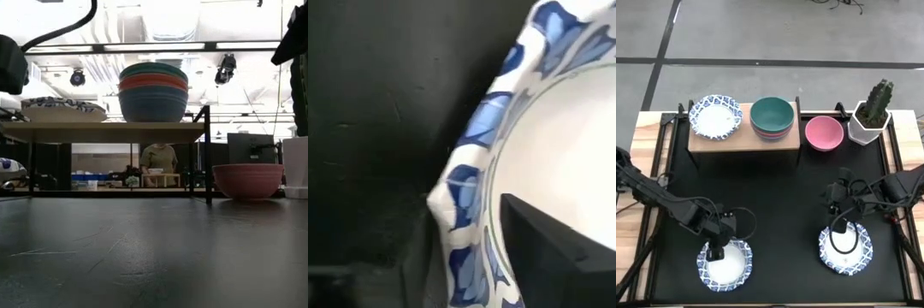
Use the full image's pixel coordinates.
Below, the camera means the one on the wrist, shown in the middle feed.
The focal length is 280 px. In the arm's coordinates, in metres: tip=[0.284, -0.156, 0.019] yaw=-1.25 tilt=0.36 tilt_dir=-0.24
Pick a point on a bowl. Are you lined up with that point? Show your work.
Bowl: pixel (612, 162)
Going straight down, the gripper lands at: (450, 192)
Error right in the picture: about 0.068 m
Error up in the picture: about 0.015 m
Picture right, in the arm's axes = (cos(yaw), sin(yaw)) = (cos(-1.25), sin(-1.25)) = (0.315, -0.949)
Picture up, in the arm's axes = (-sin(yaw), cos(yaw)) = (0.949, 0.315)
Move = error right * picture right + error up * picture up = 0.068 * (0.315, -0.949) + 0.015 * (0.949, 0.315) = (0.036, -0.060) m
Target = tip + move = (0.284, -0.156) + (0.036, -0.060) = (0.320, -0.216) m
Distance to move = sqrt(0.036^2 + (-0.060)^2) = 0.070 m
Lined up (within 0.02 m)? 0.070 >= 0.02, so no
